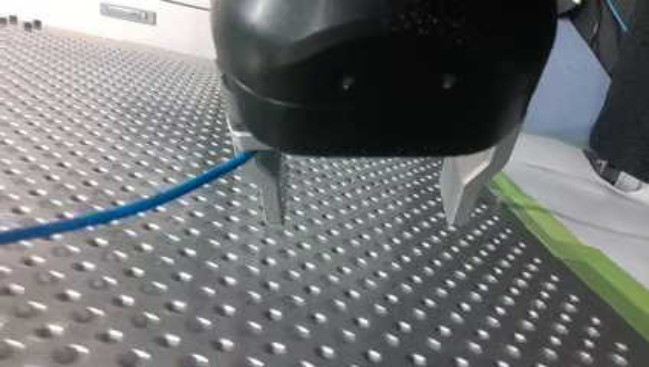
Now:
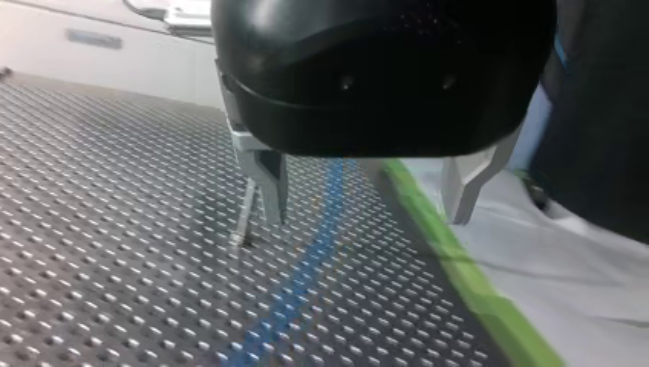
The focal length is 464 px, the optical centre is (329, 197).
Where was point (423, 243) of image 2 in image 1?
[486, 191]
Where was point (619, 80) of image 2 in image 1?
out of view
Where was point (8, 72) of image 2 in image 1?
[38, 24]
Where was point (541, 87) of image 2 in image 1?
[599, 64]
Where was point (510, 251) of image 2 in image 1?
[586, 210]
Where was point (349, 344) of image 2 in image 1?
[410, 273]
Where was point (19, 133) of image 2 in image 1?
[39, 66]
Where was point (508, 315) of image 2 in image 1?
[601, 263]
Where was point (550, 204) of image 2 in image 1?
[622, 178]
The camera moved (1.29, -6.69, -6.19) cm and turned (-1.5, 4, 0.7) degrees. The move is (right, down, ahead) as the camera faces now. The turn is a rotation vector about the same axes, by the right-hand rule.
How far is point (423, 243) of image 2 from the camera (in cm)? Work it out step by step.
In image 1: (486, 191)
Lens distortion: small
Corrected for the turn = (486, 191) rotated by (1.5, -4, -0.7) degrees = (451, 177)
Disparity in y = 177 - 243 = -66 px
Pixels from centre = 177 - 197 = -20 px
Depth = (focal length * move down - pixels from centre * move ahead) / disparity = (464 * (-6.69) - (-20) * (-6.19)) / (-66) = (-3104.16 - 123.8) / (-66) = -3227.96 / (-66) = 48.9 cm
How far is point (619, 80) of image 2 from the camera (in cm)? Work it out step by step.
In image 1: out of view, so can't triangulate
Depth by eye ≈ 70.9 cm
